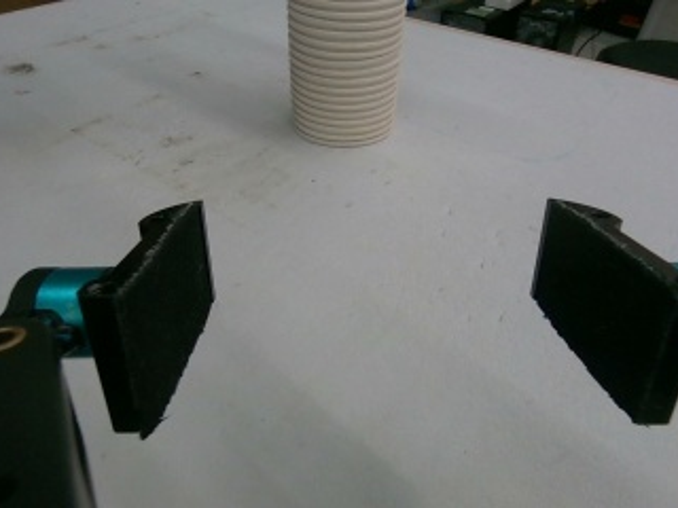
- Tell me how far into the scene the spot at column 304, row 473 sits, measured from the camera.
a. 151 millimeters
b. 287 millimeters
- a
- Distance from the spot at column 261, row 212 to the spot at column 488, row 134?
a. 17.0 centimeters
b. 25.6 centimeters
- a
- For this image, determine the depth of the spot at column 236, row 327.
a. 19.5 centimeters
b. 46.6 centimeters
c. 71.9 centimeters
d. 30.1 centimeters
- a
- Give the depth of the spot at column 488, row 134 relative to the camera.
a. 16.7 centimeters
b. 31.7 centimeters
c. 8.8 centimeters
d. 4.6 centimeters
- b
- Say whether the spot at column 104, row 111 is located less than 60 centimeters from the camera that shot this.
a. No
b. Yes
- b
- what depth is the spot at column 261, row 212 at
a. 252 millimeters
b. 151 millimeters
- a
